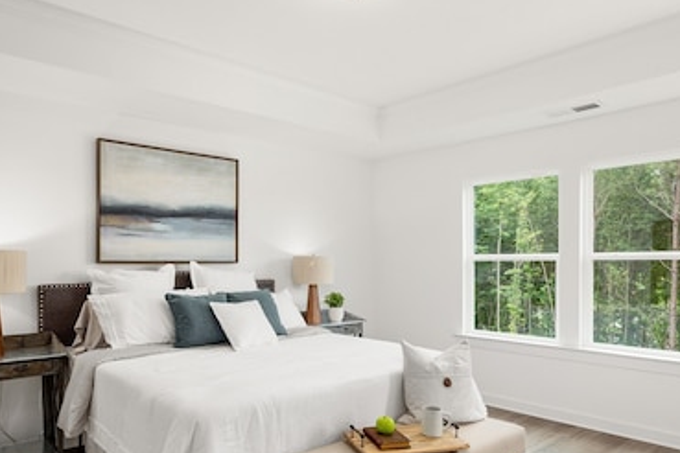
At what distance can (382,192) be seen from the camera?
566cm

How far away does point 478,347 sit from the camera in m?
4.78

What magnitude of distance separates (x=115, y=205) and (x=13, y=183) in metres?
0.66

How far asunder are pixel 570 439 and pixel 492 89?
262 centimetres

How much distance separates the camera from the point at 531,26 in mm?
3344

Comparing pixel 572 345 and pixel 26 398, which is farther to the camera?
pixel 572 345

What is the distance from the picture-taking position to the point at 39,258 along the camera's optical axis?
3297mm

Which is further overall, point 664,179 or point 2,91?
point 664,179

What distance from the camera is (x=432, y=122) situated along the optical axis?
452 centimetres

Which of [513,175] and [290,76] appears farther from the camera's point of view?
[513,175]

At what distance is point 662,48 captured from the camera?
11.2 ft

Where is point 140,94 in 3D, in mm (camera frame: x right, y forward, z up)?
(-1300, 3379, 838)

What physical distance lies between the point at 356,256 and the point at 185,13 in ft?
10.2

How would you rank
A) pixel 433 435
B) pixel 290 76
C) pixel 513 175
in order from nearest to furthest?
pixel 433 435
pixel 290 76
pixel 513 175

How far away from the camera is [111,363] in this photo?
2.68 metres

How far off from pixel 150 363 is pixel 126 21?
1957mm

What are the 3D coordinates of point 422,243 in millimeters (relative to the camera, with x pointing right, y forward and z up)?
(791, 5265, -199)

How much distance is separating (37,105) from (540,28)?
320 cm

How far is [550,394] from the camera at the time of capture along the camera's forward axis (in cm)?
434

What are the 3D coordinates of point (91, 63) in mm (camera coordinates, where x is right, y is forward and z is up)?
(-1459, 3033, 937)

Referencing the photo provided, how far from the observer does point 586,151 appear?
432 cm

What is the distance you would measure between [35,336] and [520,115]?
375 centimetres

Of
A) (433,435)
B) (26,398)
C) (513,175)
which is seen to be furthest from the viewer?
(513,175)
